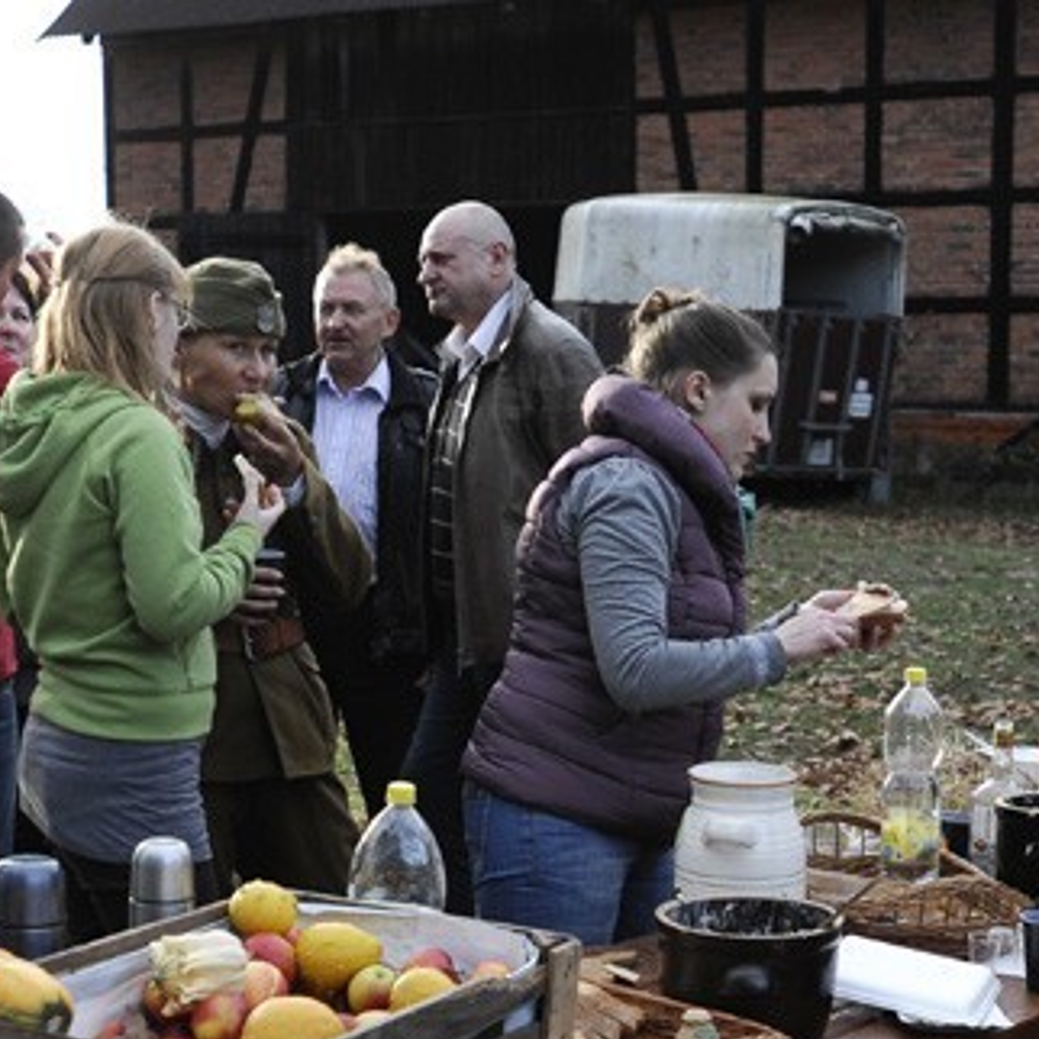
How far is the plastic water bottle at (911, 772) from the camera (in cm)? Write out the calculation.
Edge pixels: (916, 666), (910, 879)
Real size ≈ 36.3 cm
Size in pixels = √((916 - 910)² + (879 - 666)²) = 213 px
Focal length ≈ 2170 px
Depth = focal length · real size / size in pixels = 2170 · 36.3 / 213 = 369.8 cm
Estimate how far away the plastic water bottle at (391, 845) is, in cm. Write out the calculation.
Edge pixels: (397, 780), (397, 904)
Real size ≈ 16.8 cm
Size in pixels = 904 - 780 = 124 px
Depth = focal length · real size / size in pixels = 2170 · 16.8 / 124 = 294.0 cm
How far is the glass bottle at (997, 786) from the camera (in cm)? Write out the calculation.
Edge pixels: (1014, 726), (974, 865)
Real size ≈ 25.0 cm
Size in pixels = √((1014 - 974)² + (865 - 726)²) = 145 px
Depth = focal length · real size / size in pixels = 2170 · 25.0 / 145 = 374.1 cm
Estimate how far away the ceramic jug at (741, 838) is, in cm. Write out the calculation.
Edge pixels: (740, 761), (740, 897)
Real size ≈ 19.1 cm
Size in pixels = 897 - 761 = 136 px
Depth = focal length · real size / size in pixels = 2170 · 19.1 / 136 = 304.8 cm
